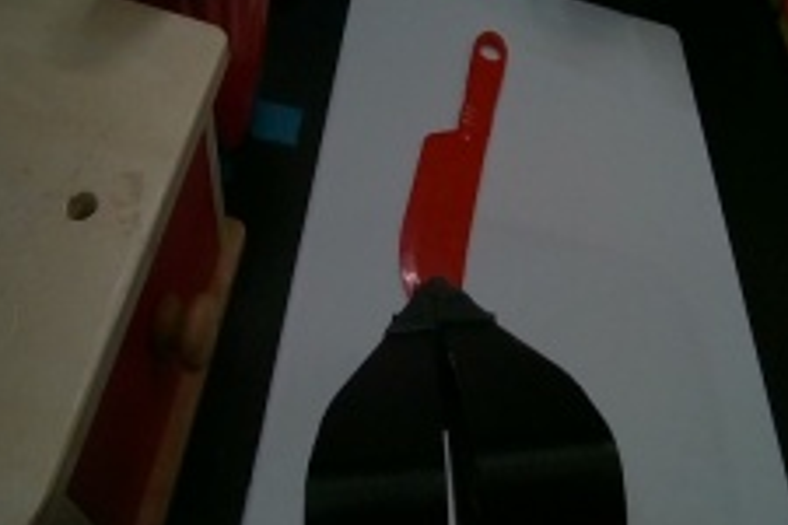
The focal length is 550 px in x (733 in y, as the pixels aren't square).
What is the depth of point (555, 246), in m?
0.341
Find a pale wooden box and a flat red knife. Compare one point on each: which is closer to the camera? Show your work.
Pale wooden box: at (78, 194), depth ≈ 16.9 cm
Flat red knife: at (446, 159), depth ≈ 34.5 cm
Compare the depths: 16.9 < 34.5
Closer to the camera: pale wooden box
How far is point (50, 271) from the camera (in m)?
0.157
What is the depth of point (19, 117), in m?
0.177
